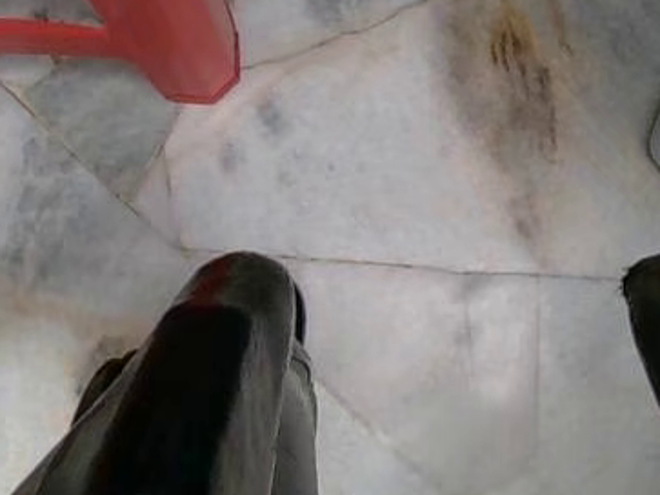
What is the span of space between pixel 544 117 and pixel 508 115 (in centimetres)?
3.3

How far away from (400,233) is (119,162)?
0.246 m

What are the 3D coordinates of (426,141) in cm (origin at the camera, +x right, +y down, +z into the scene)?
(8.5, -9.3, 63.6)

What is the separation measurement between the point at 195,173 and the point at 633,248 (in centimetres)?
39.4

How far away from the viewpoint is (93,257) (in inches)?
24.33

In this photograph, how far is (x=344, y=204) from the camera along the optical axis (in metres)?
0.631

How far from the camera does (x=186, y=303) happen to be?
0.268 feet

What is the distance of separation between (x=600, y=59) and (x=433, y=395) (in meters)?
0.336

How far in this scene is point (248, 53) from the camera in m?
0.624

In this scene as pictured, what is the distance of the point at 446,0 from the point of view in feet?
2.086

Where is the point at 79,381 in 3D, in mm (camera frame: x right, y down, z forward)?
(-209, 112, 618)

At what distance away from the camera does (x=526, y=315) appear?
642 mm

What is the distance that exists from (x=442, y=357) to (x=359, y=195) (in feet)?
0.522

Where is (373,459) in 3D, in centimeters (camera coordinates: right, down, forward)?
(3.9, 18.4, 63.3)

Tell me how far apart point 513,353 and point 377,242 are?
156 millimetres

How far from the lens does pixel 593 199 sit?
2.120ft

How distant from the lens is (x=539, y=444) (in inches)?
25.36

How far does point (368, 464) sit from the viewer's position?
0.633 m
